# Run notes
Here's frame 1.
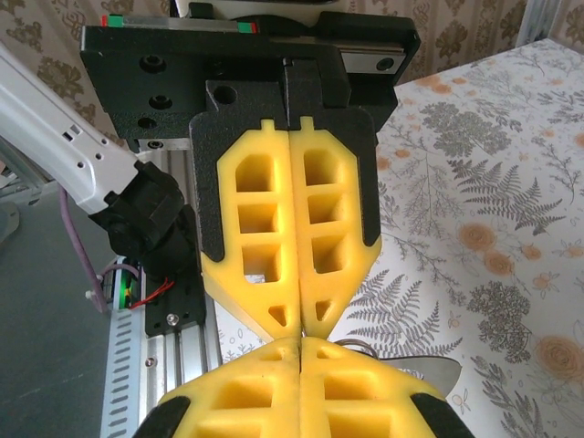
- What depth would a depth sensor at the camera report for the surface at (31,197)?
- 642 mm
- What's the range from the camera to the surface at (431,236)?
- 431 mm
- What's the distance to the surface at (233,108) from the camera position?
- 99 mm
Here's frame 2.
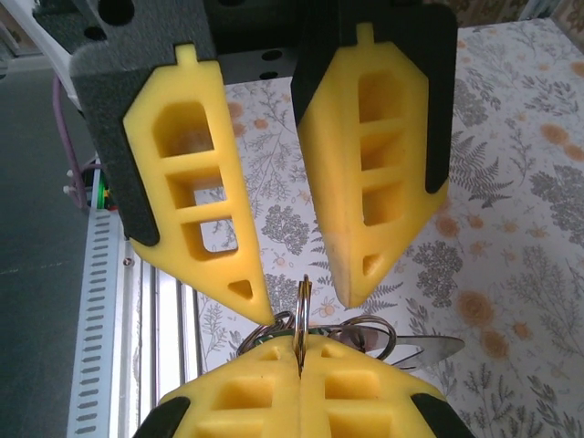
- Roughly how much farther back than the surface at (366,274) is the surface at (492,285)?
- 329 mm
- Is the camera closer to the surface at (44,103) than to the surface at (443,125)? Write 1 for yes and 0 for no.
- 0
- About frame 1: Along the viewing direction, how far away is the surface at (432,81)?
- 649 mm
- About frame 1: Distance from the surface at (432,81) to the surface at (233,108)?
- 652 mm
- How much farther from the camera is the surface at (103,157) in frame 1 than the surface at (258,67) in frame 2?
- 230 mm
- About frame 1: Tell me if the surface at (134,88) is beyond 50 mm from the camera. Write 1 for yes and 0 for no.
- 1
